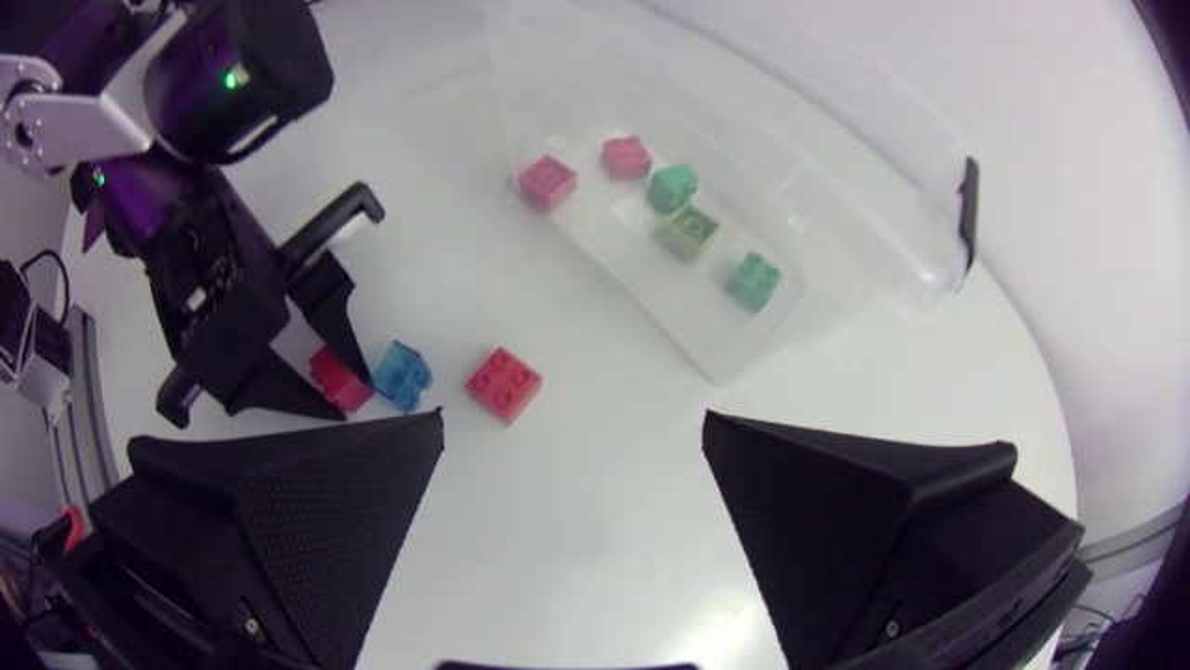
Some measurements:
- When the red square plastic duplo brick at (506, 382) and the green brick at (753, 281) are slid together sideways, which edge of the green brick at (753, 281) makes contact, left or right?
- Left.
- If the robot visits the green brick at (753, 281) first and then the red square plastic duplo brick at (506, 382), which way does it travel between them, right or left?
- Left.
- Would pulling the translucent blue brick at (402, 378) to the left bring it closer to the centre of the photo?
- No.
